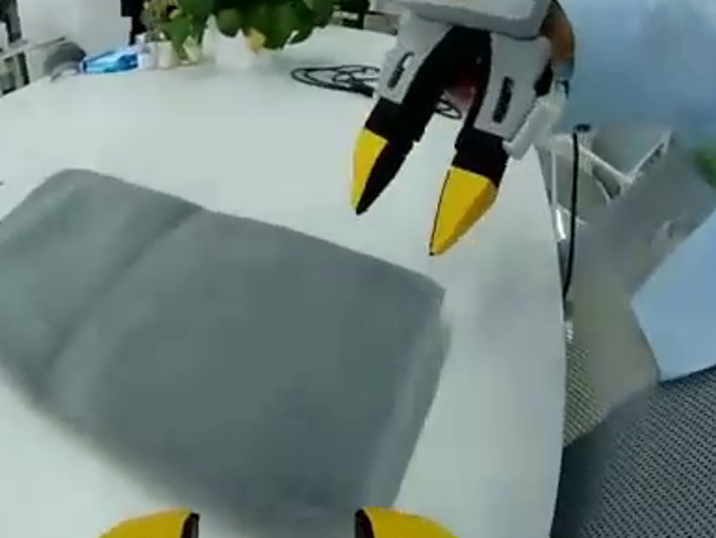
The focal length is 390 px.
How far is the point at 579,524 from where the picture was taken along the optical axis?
0.551 feet

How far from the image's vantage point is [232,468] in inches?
5.68

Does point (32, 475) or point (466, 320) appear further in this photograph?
point (466, 320)

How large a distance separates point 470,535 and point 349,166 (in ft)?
1.150

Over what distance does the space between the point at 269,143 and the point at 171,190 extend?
0.139m

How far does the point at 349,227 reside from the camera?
1.050 ft

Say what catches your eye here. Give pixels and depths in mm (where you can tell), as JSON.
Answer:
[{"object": "mesh office chair", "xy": [696, 514]}, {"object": "towel", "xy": [204, 338], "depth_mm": 191}]

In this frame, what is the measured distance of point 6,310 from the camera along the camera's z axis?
178 millimetres

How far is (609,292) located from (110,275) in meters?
0.376

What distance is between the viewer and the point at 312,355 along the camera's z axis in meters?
0.196

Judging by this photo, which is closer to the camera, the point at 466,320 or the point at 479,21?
the point at 479,21

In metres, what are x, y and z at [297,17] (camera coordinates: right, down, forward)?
(-0.084, -0.458, 0.602)

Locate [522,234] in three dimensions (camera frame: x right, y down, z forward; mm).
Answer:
(166, -39, 373)

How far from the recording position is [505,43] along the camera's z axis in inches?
6.84

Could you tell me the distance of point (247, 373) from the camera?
0.181 metres

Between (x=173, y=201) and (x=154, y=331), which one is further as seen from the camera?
(x=173, y=201)

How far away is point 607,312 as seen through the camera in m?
0.274

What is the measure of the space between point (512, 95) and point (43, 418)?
0.975ft
